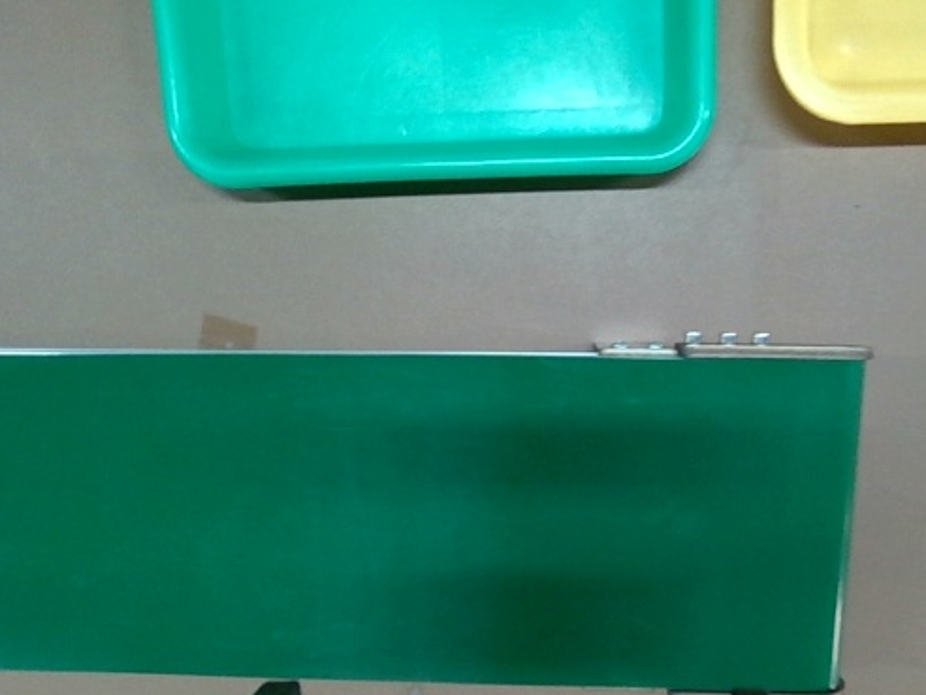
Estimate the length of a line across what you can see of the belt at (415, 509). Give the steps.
True size: about 14.7 cm
Opposite edges: (415, 355), (415, 680)
Apparent size = 680 - 355 = 325 px
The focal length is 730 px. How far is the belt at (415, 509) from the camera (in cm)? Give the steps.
Distance = focal length * true size / apparent size = 730 * 14.7 / 325 = 33.0 cm
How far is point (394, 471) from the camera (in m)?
0.31
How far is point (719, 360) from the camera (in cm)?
30.1
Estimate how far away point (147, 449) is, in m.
0.32
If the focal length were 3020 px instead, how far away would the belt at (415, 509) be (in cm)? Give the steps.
Distance = focal length * true size / apparent size = 3020 * 14.7 / 325 = 136.6 cm
